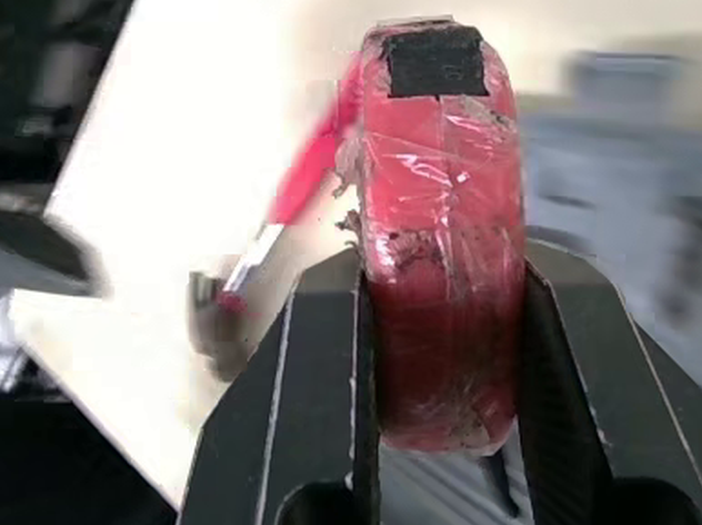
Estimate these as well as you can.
longest side of the red tape roll: 5.4 centimetres
the red tape roll camera range: 7.9 centimetres
true width of the red tape roll: 1.8 centimetres
